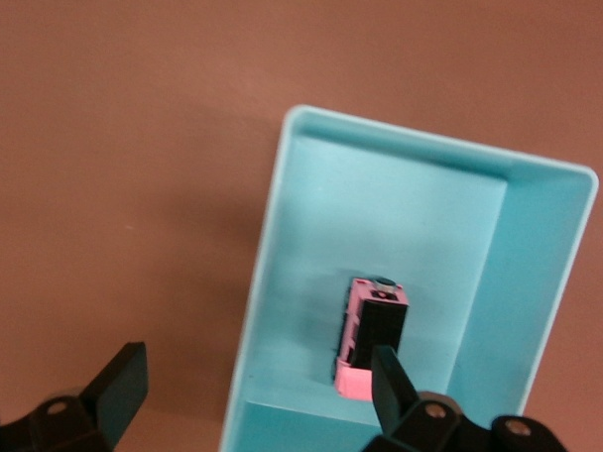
Please report the left/right offset of the jeep at (x=369, y=337) from the gripper. Measure in centimeters. Round it.
right 9
In the direction the fingers point, how far is the jeep at (x=369, y=337) ahead of the jaws (centimeters)? Round it.
18
